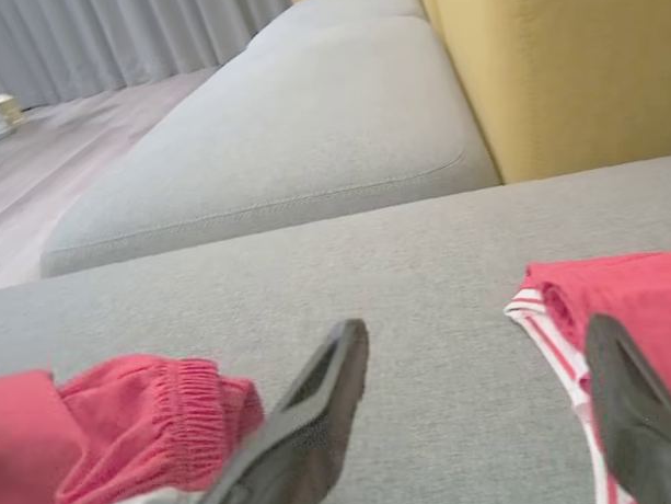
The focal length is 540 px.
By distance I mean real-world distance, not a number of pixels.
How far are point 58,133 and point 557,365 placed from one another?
333.5 cm

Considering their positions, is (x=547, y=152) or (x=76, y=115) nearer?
(x=547, y=152)

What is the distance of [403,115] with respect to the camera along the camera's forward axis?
0.72m

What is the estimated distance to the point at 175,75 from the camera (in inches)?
154.13

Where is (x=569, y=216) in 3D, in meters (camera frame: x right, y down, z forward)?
(0.161, -0.026, 0.353)

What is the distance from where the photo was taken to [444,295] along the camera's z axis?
12.20 inches

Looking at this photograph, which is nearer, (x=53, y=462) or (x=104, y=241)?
(x=53, y=462)

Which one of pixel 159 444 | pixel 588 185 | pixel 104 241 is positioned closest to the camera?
pixel 159 444

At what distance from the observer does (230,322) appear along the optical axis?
35.1 centimetres

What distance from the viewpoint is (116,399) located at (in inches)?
8.14

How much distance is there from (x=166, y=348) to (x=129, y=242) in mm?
368

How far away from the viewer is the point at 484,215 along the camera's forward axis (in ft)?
1.29

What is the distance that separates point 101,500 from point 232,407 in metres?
0.05

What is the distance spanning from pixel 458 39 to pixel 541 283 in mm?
796

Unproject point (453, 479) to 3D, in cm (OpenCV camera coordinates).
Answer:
(4.6, 9.2, 20.8)

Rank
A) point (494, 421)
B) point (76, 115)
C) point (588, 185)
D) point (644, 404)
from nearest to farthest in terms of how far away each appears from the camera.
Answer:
point (644, 404), point (494, 421), point (588, 185), point (76, 115)

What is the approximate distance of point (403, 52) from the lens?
105.3 cm

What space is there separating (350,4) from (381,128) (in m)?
1.41

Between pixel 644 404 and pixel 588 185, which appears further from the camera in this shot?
pixel 588 185

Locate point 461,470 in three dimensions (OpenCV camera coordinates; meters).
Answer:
(0.050, 0.089, 0.209)

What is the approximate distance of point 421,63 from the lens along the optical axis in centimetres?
98.7

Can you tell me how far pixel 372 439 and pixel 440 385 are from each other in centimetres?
4.1

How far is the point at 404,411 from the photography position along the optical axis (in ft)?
0.80
